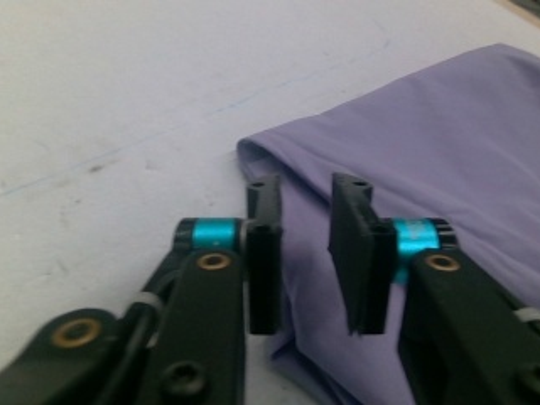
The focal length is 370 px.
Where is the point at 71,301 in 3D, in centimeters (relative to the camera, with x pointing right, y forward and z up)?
(-5.8, 10.8, -2.9)

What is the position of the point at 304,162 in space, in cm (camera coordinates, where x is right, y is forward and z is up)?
(1.5, 15.5, 1.7)

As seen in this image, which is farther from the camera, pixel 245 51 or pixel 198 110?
pixel 245 51

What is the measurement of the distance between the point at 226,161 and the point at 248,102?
0.043 metres

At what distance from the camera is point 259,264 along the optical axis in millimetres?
79

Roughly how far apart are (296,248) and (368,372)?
0.136 feet

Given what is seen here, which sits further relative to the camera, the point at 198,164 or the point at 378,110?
the point at 378,110

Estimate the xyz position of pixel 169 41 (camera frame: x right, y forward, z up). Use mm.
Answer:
(-54, 196, 86)

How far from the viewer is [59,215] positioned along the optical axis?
123 millimetres

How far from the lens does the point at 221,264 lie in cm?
7.2

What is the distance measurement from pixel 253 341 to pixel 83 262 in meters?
0.060

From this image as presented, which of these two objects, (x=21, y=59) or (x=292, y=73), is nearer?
(x=21, y=59)

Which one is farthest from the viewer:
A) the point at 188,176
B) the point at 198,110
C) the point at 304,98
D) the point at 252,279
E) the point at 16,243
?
the point at 304,98

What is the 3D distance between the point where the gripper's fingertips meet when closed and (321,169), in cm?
5.0

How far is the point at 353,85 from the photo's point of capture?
213mm

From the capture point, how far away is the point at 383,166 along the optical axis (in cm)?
16.9

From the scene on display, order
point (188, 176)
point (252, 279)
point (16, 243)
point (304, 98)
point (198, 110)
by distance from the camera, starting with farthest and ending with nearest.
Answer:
point (304, 98), point (198, 110), point (188, 176), point (16, 243), point (252, 279)

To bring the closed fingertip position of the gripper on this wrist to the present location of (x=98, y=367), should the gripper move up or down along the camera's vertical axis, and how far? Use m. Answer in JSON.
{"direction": "down", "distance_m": 0.016}

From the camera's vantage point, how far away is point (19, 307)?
0.339 ft

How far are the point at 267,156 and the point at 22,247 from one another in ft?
0.310

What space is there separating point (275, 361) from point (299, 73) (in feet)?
0.523

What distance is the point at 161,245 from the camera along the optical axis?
0.125 metres

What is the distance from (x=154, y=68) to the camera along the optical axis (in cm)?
18.0

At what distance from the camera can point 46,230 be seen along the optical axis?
118 mm

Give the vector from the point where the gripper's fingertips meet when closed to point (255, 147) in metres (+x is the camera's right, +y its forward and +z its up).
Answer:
(-0.017, 0.041, 0.030)

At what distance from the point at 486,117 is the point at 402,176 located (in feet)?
0.239

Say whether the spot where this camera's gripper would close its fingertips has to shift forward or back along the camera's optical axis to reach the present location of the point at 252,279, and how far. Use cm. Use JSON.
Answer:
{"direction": "back", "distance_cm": 3.4}
